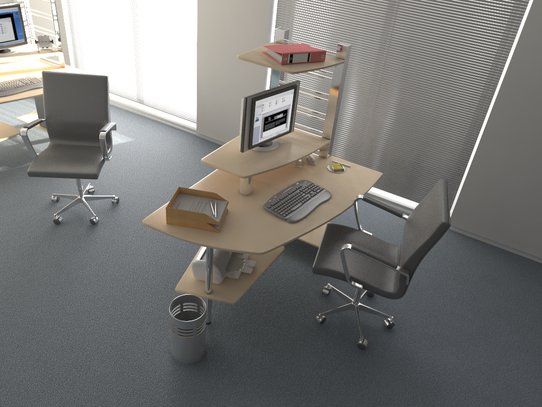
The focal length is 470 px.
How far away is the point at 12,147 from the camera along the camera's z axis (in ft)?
15.2

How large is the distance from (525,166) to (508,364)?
1.54 metres

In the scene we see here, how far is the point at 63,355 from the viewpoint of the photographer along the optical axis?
2.75 meters

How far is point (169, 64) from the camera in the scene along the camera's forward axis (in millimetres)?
5081

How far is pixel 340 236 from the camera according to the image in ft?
9.97

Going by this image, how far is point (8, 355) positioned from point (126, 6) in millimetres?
3764

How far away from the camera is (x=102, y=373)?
2.67 metres

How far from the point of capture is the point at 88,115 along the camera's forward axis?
3.68m

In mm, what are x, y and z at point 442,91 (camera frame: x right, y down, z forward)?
(1378, -901, 3778)

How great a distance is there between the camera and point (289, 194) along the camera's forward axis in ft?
9.89

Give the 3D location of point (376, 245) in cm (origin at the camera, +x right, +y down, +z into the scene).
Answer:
(68, 27, 305)

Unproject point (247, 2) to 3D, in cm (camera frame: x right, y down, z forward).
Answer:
(-21, -180, 420)

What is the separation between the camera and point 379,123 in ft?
13.7

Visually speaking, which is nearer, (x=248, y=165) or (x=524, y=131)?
(x=248, y=165)

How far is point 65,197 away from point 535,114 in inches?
147

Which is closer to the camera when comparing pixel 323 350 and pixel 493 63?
pixel 323 350

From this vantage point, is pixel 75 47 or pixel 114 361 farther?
pixel 75 47

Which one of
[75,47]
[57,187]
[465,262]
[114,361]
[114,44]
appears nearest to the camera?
[114,361]

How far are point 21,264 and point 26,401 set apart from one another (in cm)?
115

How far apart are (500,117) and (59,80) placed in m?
3.39

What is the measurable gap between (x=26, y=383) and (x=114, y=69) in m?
3.95

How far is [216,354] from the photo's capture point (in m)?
2.85

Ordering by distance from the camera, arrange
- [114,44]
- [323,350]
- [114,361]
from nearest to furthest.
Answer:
[114,361], [323,350], [114,44]
